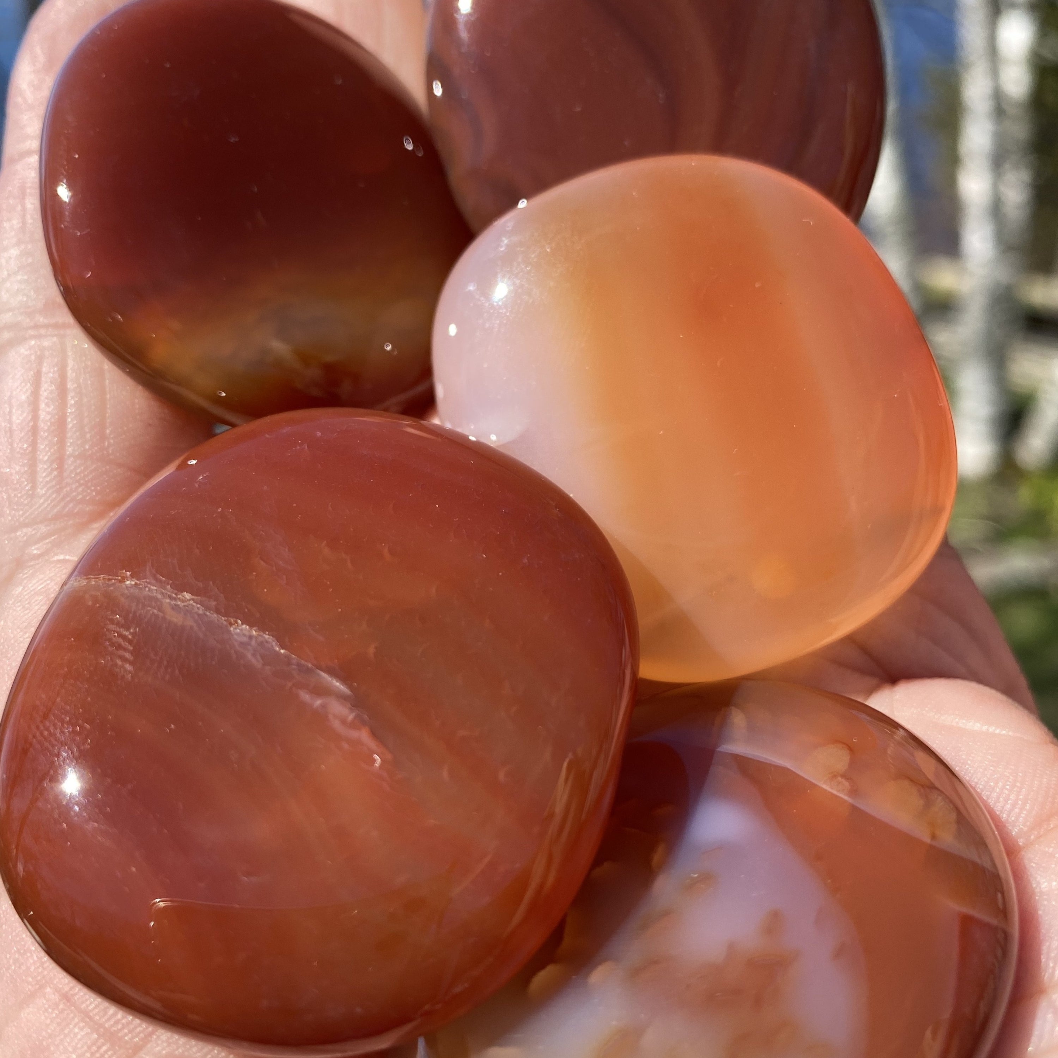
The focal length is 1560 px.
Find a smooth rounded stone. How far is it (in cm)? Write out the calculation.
Location: (709, 402)
Edges: (531, 203), (891, 601)
Span in the image = √((891 - 531)² + (601 - 203)²) = 537 px
Actual span ≈ 4.4 cm
Depth = focal length × actual span / span in the image = 1560 × 4.4 / 537 = 12.8 cm
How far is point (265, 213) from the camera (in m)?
0.137
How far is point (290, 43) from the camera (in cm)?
14.0
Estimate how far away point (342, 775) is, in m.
0.110
